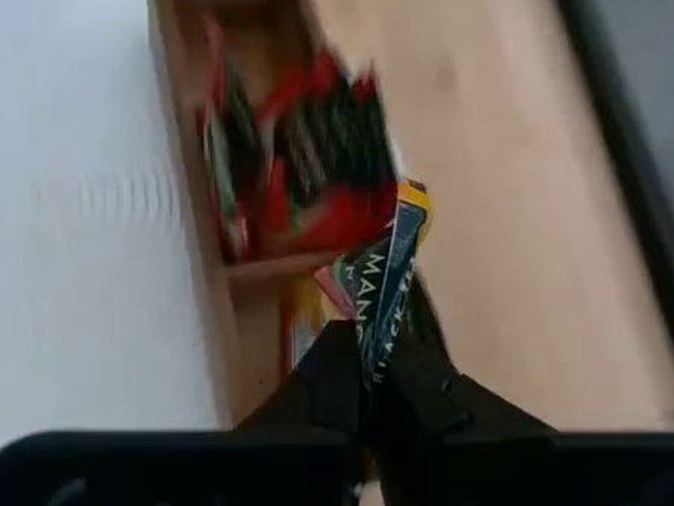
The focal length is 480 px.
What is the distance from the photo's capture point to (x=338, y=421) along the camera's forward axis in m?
0.061

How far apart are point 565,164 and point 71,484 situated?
1.168ft

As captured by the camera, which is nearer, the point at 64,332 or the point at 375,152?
the point at 375,152

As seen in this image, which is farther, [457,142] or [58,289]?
[457,142]

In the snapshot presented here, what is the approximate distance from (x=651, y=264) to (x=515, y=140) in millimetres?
120

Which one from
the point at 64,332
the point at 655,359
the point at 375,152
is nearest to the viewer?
the point at 375,152

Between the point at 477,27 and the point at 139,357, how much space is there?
1.051 ft

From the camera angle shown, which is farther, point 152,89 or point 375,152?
point 152,89

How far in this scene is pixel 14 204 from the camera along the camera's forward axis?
0.204m

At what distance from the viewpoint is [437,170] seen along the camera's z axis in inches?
11.54

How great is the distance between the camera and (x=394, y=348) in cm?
8.6

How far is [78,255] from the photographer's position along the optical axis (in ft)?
0.677

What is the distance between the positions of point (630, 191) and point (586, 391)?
149mm

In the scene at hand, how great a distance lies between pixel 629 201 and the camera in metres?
0.335

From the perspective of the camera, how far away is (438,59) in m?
0.326

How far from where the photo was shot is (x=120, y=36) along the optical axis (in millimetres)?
249

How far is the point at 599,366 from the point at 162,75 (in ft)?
0.973

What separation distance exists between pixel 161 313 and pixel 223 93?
0.329ft

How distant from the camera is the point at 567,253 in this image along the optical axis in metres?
0.307

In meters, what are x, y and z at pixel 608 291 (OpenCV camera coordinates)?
(0.171, 0.024, 0.308)

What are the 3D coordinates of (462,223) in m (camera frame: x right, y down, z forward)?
(0.074, -0.018, 0.286)

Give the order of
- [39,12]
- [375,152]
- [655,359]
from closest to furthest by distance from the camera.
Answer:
[375,152]
[39,12]
[655,359]

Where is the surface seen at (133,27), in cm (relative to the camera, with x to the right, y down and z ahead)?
(-11.2, -12.4, 25.3)
